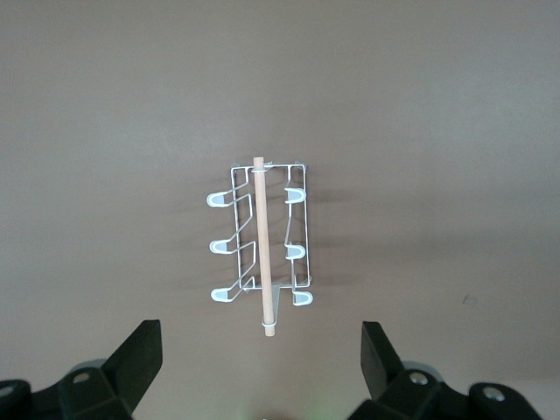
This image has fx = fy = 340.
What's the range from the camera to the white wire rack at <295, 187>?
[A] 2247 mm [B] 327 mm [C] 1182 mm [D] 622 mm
D
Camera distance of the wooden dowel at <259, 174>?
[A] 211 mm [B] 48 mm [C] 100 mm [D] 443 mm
D
